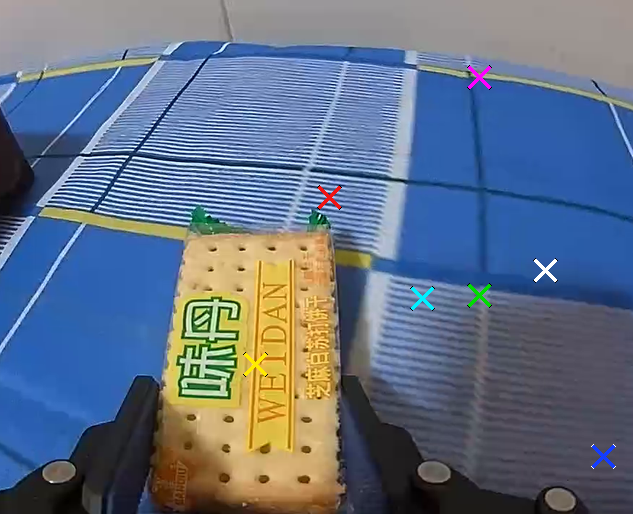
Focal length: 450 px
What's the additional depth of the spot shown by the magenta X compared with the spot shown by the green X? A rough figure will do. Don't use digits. Ten centimetres
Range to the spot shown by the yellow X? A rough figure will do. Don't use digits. Eleven centimetres
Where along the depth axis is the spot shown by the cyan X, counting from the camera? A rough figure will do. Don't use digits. Fifteen centimetres
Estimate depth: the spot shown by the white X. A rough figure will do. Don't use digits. Fifteen centimetres
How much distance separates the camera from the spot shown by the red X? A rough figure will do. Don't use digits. Nineteen centimetres
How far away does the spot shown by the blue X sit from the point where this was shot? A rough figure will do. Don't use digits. Eleven centimetres
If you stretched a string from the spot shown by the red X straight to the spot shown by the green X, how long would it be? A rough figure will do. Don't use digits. Seven centimetres
